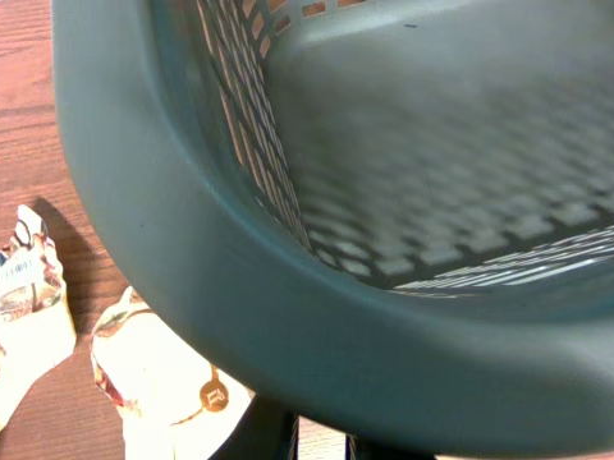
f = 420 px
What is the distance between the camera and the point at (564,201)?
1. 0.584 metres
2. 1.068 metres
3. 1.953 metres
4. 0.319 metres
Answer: 4.
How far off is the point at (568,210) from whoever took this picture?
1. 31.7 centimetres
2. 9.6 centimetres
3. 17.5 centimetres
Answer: 1.
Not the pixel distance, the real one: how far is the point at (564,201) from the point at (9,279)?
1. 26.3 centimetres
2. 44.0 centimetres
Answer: 2.
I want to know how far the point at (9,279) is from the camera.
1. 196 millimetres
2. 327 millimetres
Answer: 2.
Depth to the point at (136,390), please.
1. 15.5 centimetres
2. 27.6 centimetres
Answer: 2.
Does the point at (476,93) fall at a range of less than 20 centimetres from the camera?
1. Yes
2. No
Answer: 2.
